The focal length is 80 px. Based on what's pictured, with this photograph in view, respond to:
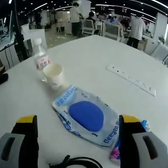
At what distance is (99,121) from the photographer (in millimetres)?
212

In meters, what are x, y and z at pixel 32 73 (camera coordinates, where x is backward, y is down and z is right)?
(-0.356, -0.049, -0.251)

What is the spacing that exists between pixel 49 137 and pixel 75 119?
0.09 m

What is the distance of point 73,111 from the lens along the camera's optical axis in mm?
230

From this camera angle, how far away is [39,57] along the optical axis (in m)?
0.24

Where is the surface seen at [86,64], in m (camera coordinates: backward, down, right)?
(-0.424, -0.100, 0.013)

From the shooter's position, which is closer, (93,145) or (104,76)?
(93,145)

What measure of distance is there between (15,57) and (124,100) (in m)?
1.98

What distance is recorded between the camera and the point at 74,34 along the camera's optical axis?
3245 millimetres

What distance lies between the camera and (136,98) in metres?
0.28

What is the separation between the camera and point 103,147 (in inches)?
6.64

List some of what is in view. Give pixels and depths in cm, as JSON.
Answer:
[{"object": "white paper cup", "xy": [54, 76], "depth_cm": 24.1}]

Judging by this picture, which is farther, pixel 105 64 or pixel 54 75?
pixel 105 64

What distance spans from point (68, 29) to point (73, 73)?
164.46 inches

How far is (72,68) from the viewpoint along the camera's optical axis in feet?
1.28

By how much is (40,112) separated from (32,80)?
16.9cm

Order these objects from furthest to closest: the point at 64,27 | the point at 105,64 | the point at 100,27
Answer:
the point at 64,27
the point at 100,27
the point at 105,64

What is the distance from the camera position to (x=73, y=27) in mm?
3014
